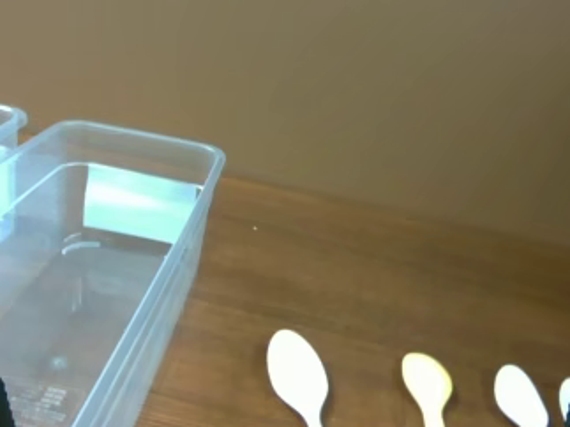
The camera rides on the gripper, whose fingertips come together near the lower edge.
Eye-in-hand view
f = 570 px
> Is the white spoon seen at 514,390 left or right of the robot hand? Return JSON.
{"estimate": "right"}
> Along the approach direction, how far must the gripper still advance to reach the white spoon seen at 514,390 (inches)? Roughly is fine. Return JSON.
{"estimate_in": 9}
